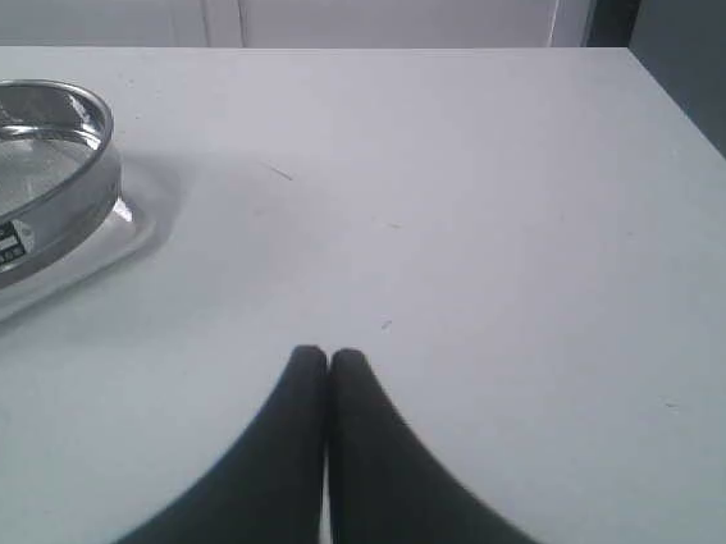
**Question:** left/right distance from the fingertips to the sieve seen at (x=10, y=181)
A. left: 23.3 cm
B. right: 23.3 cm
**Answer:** A

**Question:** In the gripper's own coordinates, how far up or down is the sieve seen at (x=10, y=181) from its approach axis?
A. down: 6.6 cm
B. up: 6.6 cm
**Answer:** A

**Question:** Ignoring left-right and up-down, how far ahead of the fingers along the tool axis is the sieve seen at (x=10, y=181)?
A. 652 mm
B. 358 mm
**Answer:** B

